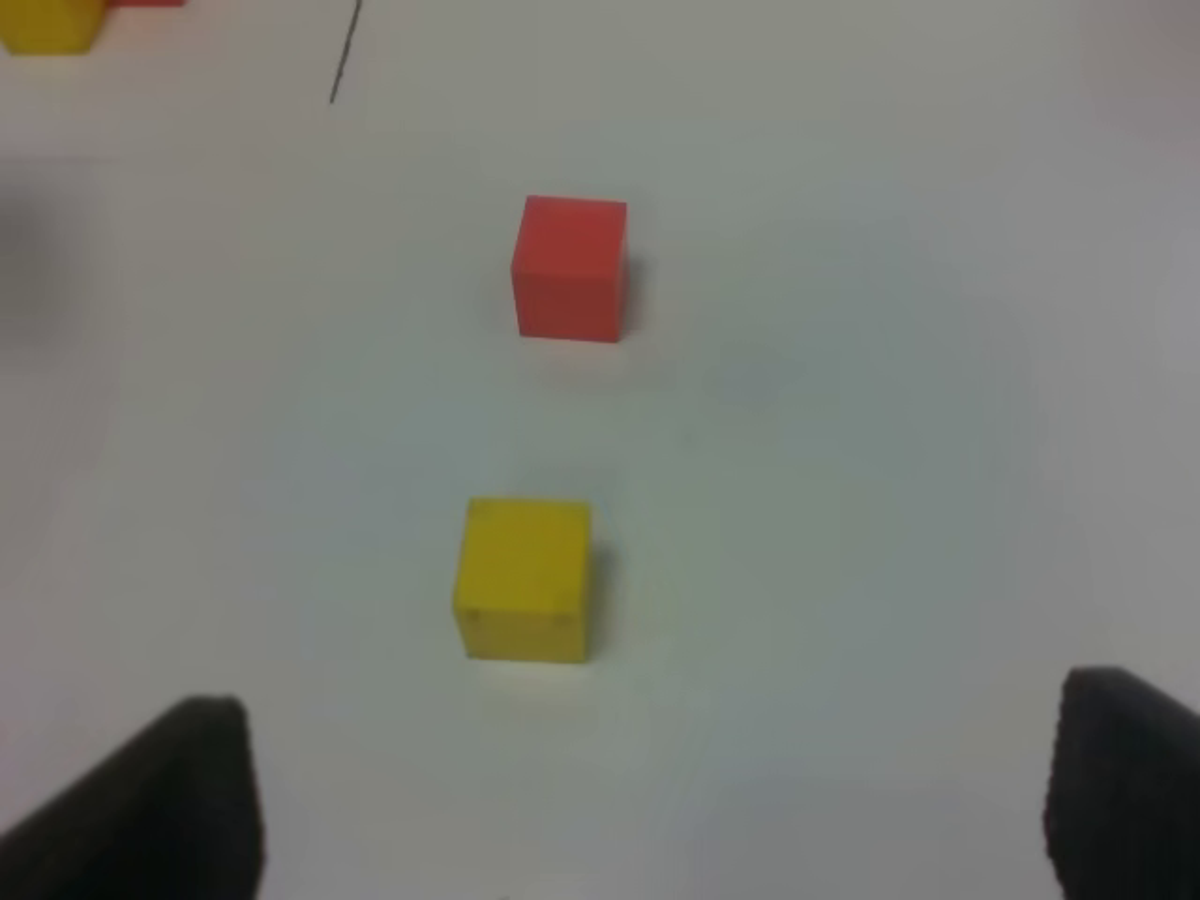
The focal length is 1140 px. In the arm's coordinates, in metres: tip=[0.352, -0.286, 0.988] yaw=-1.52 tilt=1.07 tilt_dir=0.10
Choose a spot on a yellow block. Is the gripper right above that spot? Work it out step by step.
Yellow block: pixel (525, 580)
Spot straight below the gripper: below the image
Offset right in the image ≈ -0.036 m
Offset up in the image ≈ 0.142 m
Image right, in the arm's axes = (cos(yaw), sin(yaw)) = (cos(-1.52), sin(-1.52)) = (0.051, -0.999)
Image up, in the arm's axes = (-sin(yaw), cos(yaw)) = (0.999, 0.051)
Move = offset right × image right + offset up × image up = -0.036 × (0.051, -0.999) + 0.142 × (0.999, 0.051) = (0.140, 0.043) m
Goal = tip + move = (0.352, -0.286) + (0.140, 0.043) = (0.492, -0.243) m
Distance to move = √(0.140² + 0.043²) = 0.146 m
Lined up (within 0.02 m)? 0.146 ≥ 0.02, so no
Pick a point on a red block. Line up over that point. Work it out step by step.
Red block: pixel (572, 269)
Spot straight below the gripper: below the image
Offset right in the image ≈ -0.020 m
Offset up in the image ≈ 0.275 m
Image right, in the arm's axes = (cos(yaw), sin(yaw)) = (cos(-1.52), sin(-1.52)) = (0.051, -0.999)
Image up, in the arm's axes = (-sin(yaw), cos(yaw)) = (0.999, 0.051)
Move = offset right × image right + offset up × image up = -0.020 × (0.051, -0.999) + 0.275 × (0.999, 0.051) = (0.274, 0.034) m
Goal = tip + move = (0.352, -0.286) + (0.274, 0.034) = (0.626, -0.252) m
Distance to move = √(0.274² + 0.034²) = 0.276 m
Lined up to begin with (within 0.02 m)? 0.276 ≥ 0.02, so no
